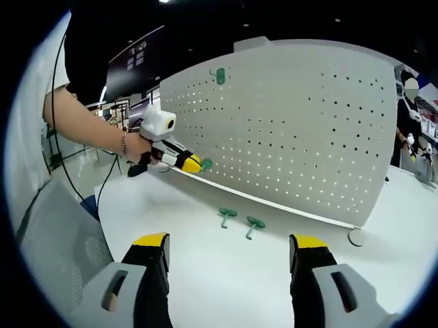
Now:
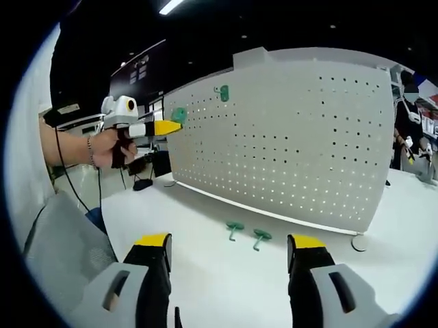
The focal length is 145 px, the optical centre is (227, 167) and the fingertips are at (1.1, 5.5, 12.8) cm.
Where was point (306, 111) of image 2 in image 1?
[306, 95]
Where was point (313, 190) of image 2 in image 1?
[310, 179]
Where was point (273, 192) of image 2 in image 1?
[268, 178]
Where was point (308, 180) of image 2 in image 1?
[305, 167]
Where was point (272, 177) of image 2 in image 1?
[267, 163]
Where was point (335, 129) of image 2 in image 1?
[335, 115]
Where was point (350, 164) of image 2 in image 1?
[350, 153]
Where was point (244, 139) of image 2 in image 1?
[240, 122]
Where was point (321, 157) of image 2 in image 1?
[319, 144]
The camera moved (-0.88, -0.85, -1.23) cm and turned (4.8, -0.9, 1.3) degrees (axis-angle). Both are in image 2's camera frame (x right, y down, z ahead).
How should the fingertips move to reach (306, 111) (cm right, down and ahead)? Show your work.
In image 1: (306, 95)
Lens distortion: too large to triangulate
Estimated depth ≈ 23.9 cm
Right of the camera ≈ 15.7 cm
Down from the camera ≈ -11.3 cm
Offset = (right, down, depth) − fingertips = (15.7, -11.3, 23.9) − (1.1, 5.5, 12.8) = (14.6, -16.8, 11.1) cm
Between the fingers? no
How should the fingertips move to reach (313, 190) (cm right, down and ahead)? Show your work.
In image 1: (310, 179)
Lens distortion: too large to triangulate
Estimated depth ≈ 27.5 cm
Right of the camera ≈ 19.0 cm
Down from the camera ≈ 5.1 cm
Offset = (right, down, depth) − fingertips = (19.0, 5.1, 27.5) − (1.1, 5.5, 12.8) = (17.9, -0.4, 14.7) cm
Between the fingers? no
